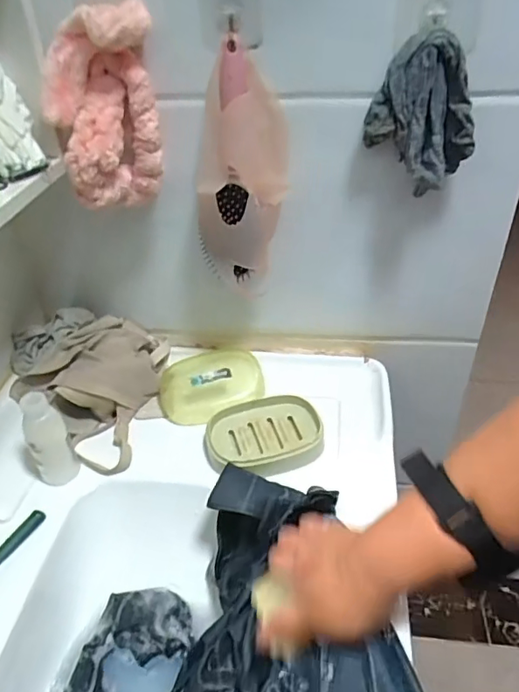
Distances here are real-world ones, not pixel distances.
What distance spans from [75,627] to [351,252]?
519 millimetres

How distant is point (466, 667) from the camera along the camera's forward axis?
112.4 centimetres

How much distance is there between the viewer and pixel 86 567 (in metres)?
0.559

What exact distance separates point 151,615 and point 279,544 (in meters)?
0.158

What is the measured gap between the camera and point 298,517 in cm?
49.2

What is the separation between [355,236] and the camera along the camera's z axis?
24.89 inches

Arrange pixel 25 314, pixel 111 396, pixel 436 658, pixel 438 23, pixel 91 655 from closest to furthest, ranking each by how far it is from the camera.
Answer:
pixel 438 23, pixel 91 655, pixel 111 396, pixel 25 314, pixel 436 658

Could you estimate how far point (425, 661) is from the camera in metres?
1.127

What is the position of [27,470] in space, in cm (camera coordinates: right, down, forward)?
(-25.8, 13.9, 58.7)

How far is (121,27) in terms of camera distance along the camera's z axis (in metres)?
0.436

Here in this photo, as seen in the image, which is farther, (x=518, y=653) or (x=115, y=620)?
(x=518, y=653)

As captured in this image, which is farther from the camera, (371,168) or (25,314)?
(25,314)

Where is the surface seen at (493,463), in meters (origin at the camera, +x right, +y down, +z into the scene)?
(0.157, 0.079, 0.354)

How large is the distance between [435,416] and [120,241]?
20.47 inches

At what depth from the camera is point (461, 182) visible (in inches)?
22.23

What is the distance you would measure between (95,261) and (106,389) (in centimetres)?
18.5

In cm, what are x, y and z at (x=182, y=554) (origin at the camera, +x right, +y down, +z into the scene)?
(-8.4, 22.7, 57.5)

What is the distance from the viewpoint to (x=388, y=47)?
524mm

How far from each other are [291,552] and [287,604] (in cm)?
4.2

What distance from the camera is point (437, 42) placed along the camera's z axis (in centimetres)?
45.6

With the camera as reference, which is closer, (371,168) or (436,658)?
(371,168)

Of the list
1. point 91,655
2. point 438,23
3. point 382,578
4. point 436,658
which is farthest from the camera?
point 436,658

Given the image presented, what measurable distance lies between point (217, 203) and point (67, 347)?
261 mm
